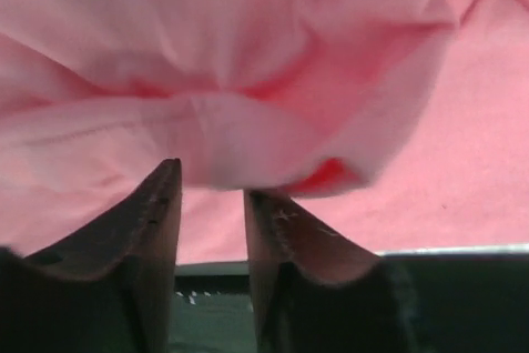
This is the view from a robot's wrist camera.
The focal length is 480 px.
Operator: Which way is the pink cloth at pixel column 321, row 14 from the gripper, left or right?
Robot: Right.
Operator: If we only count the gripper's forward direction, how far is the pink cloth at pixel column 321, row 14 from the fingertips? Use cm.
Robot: 2.8 cm.
